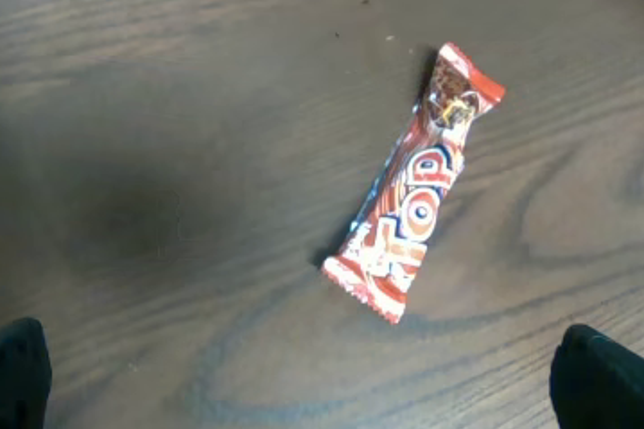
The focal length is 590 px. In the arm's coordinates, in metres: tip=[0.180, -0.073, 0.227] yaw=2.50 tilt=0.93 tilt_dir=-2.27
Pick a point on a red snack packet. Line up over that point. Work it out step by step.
Red snack packet: pixel (374, 266)
Where the gripper would land: (263, 417)
Error right in the picture ≈ 0.062 m
Error up in the picture ≈ 0.081 m
Picture right, in the arm's axes = (cos(yaw), sin(yaw)) = (cos(2.50), sin(2.50)) = (-0.801, 0.598)
Picture up, in the arm's axes = (-sin(yaw), cos(yaw)) = (-0.598, -0.801)
Move = error right × picture right + error up × picture up = 0.062 × (-0.801, 0.598) + 0.081 × (-0.598, -0.801) = (-0.098, -0.028) m
Goal = tip + move = (0.180, -0.073) + (-0.098, -0.028) = (0.082, -0.101) m
Length of the move = √((-0.098)² + (-0.028)²) = 0.102 m
Lined up already (within 0.02 m)? 0.102 ≥ 0.02, so no
